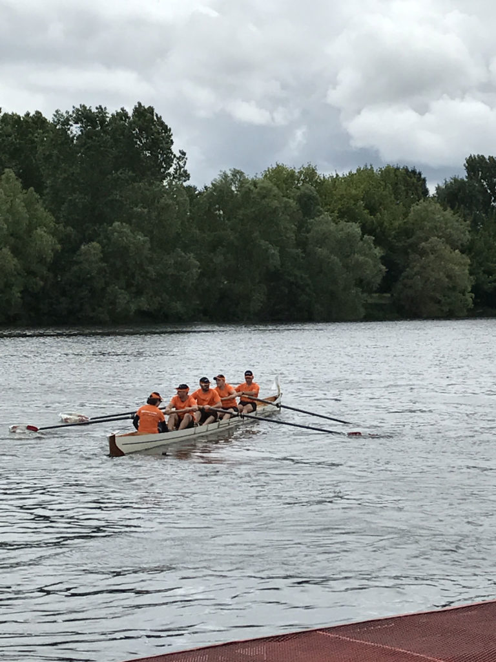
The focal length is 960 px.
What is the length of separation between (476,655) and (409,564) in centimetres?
575

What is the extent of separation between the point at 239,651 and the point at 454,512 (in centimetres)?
971

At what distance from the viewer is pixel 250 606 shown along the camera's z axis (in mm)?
12562

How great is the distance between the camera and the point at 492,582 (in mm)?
13625

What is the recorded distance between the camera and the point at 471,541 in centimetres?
1589

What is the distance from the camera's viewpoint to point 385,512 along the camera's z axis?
60.0 feet

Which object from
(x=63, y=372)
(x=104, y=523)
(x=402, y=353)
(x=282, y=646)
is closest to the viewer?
(x=282, y=646)

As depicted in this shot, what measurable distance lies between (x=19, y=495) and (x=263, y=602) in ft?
28.2

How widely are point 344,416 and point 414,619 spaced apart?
24.8m

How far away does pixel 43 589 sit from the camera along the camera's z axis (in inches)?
520

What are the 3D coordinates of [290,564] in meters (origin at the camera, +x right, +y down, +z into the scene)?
(0.65, 3.56, 14.62)

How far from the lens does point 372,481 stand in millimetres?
21750

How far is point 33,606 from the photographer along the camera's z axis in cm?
1252

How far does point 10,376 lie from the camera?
49188 millimetres

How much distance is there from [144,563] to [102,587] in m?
1.30

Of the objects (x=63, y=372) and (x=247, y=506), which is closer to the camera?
(x=247, y=506)

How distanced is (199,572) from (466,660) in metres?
5.99

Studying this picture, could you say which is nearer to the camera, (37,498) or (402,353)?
(37,498)

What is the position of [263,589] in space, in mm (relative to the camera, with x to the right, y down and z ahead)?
(211, 3595, 13297)

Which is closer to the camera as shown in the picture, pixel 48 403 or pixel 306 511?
pixel 306 511

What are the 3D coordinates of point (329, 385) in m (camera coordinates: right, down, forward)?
(4.05, 2.71, 47.47)

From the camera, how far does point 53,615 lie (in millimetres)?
12219

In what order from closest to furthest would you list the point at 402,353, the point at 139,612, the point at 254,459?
the point at 139,612 < the point at 254,459 < the point at 402,353
